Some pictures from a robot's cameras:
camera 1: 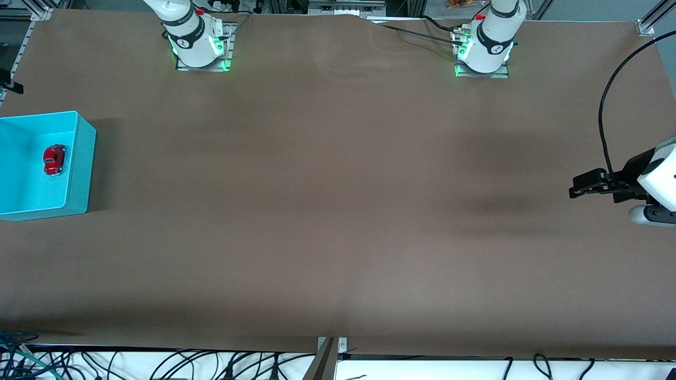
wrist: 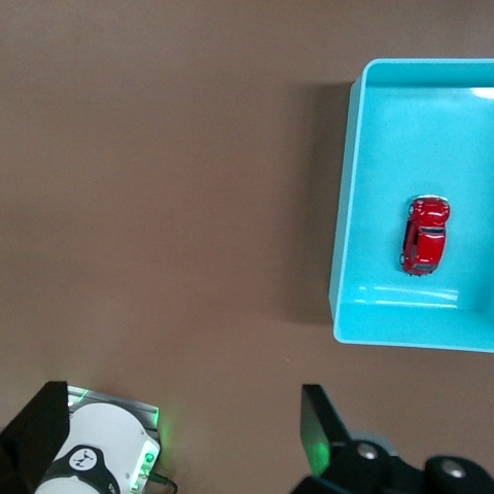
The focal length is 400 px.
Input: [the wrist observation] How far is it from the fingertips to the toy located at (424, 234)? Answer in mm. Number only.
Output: 445
